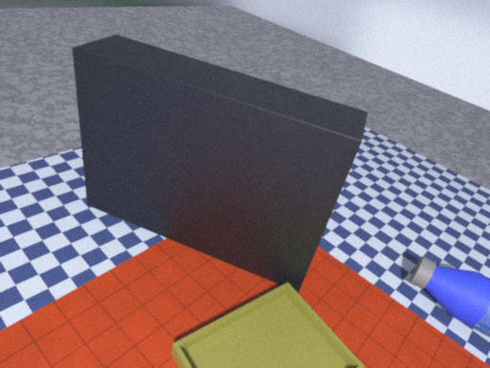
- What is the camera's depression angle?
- 36°
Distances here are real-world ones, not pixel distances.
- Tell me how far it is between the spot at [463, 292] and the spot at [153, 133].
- 31.6 cm
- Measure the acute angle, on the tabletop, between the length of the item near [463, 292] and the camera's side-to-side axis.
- 32°
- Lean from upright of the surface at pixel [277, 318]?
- 90°
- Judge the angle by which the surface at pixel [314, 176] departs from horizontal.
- 90°
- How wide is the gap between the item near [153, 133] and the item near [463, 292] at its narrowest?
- 10.0 cm
